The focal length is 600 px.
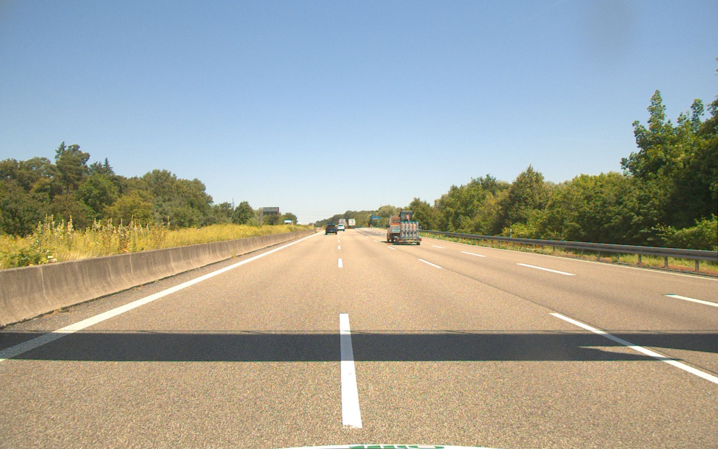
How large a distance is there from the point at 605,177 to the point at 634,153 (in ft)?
31.1

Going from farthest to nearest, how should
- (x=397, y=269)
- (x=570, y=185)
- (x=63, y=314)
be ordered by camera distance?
(x=570, y=185) > (x=397, y=269) > (x=63, y=314)

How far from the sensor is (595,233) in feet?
108

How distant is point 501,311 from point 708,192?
2234 cm

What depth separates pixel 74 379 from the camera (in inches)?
237

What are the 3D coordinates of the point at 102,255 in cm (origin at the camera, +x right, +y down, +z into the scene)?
(-578, 73, 1330)

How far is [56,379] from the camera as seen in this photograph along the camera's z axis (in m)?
6.02

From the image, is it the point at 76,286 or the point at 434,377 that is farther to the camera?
the point at 76,286

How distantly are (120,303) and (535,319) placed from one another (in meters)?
7.74

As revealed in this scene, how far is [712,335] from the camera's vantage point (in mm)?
8688

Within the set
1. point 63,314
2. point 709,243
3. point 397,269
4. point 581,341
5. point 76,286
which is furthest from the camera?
point 709,243

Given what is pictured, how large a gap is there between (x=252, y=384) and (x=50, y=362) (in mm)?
2580

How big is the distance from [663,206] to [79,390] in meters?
29.2

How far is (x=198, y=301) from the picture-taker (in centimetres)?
1218

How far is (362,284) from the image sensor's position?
16033 mm

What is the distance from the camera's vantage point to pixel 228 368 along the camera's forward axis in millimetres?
6486

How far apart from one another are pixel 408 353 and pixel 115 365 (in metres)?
3.31

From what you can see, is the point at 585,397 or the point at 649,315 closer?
the point at 585,397

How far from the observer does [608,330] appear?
357 inches

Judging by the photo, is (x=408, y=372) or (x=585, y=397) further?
(x=408, y=372)

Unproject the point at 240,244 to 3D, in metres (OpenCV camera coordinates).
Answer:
(-6.27, 1.15, 30.48)

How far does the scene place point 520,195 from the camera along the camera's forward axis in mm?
56991

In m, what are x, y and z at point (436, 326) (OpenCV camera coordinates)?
(1.10, 1.55, 9.34)
